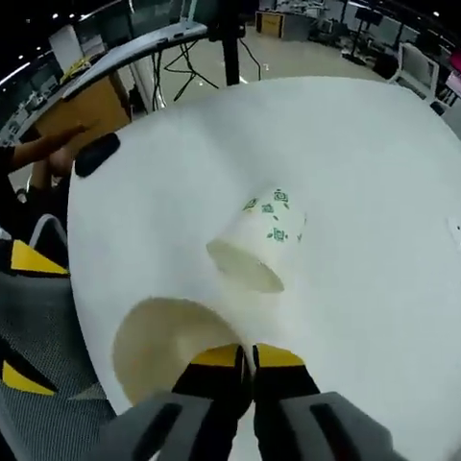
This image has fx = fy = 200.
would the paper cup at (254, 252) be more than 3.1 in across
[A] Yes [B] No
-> [B]
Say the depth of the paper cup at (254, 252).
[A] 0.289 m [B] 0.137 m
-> [B]
